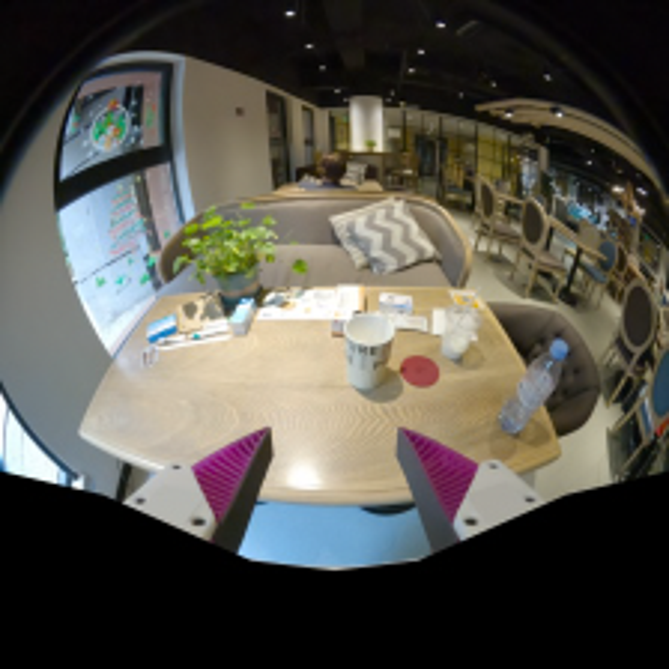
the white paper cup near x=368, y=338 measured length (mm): 146
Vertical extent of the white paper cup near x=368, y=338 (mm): 131
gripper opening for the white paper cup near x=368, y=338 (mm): 73
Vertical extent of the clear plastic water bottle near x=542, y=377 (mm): 204
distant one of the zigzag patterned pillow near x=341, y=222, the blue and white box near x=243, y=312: zigzag patterned pillow
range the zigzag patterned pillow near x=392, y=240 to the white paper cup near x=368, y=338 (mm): 1002
